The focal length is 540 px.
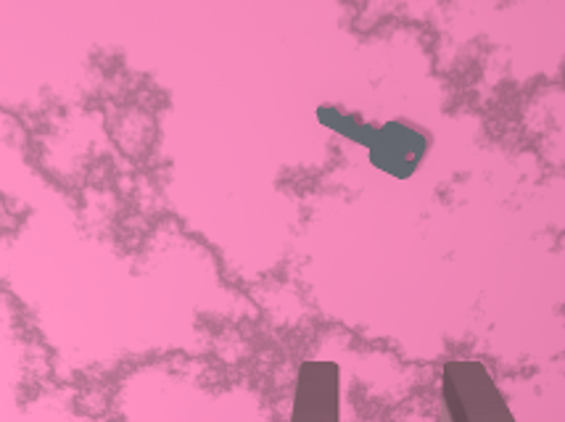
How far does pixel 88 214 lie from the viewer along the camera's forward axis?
228mm

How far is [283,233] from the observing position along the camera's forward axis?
0.222 meters

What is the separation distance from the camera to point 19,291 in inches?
9.42

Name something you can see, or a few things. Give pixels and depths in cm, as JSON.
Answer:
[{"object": "key", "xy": [378, 141], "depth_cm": 20.6}]

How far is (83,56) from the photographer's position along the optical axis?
0.705 feet

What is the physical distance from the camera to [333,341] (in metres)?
0.230

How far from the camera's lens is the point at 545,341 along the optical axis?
220 mm

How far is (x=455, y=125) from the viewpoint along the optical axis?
205mm

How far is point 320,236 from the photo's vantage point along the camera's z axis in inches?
8.67
